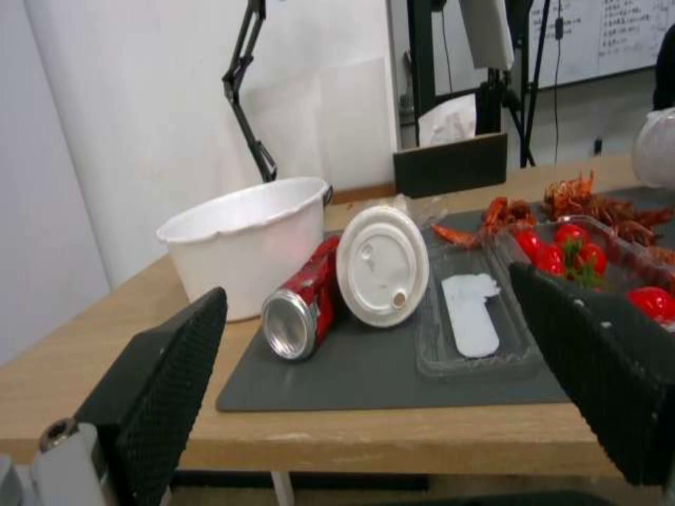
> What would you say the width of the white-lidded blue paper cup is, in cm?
8.9 centimetres
